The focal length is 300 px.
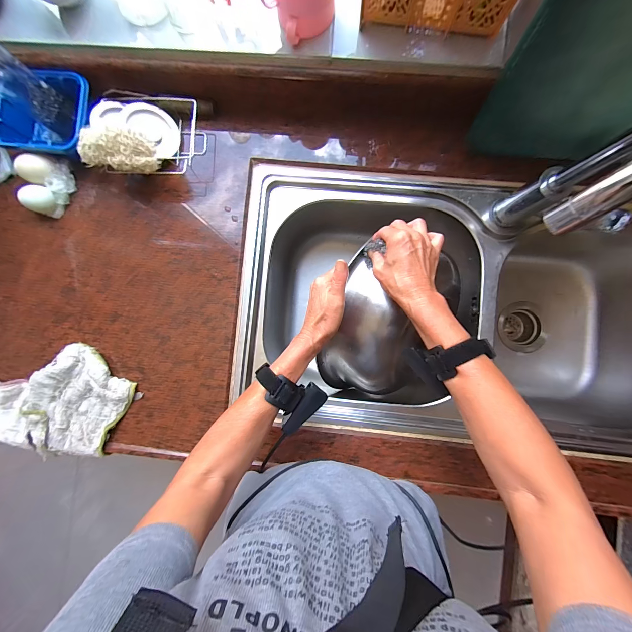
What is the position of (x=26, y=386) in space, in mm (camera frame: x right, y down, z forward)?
(-468, 114, 480)

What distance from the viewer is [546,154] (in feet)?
1.543

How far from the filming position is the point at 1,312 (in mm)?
501

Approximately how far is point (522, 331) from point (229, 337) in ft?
2.176

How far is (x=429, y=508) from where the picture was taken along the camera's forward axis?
0.404m

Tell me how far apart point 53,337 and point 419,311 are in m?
0.576

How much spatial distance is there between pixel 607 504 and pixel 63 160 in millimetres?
1005

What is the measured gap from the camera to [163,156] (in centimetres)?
46.8

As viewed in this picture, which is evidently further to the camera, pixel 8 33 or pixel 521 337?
pixel 521 337

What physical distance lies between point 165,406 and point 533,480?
486mm

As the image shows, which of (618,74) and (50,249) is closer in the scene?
(618,74)

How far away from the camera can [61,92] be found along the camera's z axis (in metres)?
0.464

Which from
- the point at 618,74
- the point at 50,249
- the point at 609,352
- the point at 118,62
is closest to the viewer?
the point at 618,74

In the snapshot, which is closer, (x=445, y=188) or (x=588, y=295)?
(x=445, y=188)

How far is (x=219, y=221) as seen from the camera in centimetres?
48.8

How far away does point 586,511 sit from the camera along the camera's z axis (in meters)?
0.224

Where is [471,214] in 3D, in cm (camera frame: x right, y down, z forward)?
(26.0, -17.0, 49.5)

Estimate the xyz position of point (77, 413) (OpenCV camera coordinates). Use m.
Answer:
(-0.388, 0.159, 0.483)

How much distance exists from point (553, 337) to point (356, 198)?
21.11 inches

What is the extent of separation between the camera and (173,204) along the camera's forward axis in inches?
19.37

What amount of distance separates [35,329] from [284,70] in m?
0.570

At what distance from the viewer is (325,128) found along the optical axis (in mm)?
501

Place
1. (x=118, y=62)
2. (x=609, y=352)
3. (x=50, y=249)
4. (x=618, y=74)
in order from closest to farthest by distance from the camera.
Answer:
(x=618, y=74), (x=118, y=62), (x=50, y=249), (x=609, y=352)
